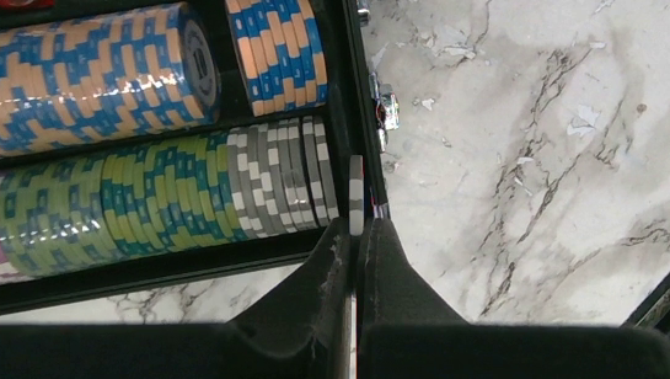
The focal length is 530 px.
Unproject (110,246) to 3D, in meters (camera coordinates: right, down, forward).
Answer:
(-0.073, 0.018, 0.183)

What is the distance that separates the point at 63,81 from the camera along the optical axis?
16.2 centimetres

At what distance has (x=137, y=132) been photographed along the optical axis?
0.176 meters

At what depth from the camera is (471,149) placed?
21.9 cm

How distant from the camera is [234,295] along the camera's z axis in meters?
0.246

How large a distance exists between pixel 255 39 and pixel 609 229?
17.9 cm

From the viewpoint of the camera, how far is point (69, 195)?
7.05 inches

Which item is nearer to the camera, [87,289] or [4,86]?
[4,86]

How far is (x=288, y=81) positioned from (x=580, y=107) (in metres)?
0.127

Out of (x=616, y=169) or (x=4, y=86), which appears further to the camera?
(x=616, y=169)

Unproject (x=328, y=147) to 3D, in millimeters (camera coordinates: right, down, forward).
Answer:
(-2, -14, 178)

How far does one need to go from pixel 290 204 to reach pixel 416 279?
0.085 meters

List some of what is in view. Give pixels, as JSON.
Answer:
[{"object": "grey-and-white chip", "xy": [357, 193]}]

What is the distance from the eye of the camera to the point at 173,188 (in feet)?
0.579

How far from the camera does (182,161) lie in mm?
178

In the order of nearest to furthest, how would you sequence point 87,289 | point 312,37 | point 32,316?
point 312,37 < point 87,289 < point 32,316

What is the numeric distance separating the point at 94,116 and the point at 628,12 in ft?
0.648

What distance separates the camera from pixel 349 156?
176mm
